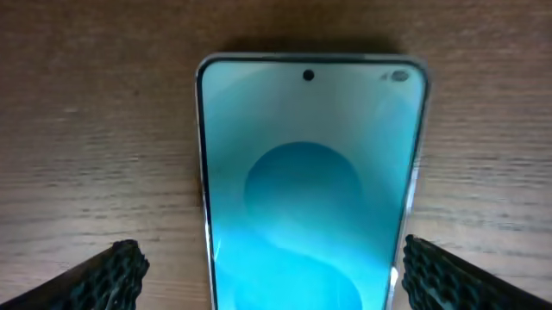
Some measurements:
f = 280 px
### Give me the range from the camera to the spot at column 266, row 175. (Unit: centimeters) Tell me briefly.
About 9.6 cm.

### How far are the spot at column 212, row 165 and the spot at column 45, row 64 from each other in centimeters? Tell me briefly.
Approximately 7.1 cm.

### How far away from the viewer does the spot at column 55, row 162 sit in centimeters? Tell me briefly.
Approximately 11.1 cm.

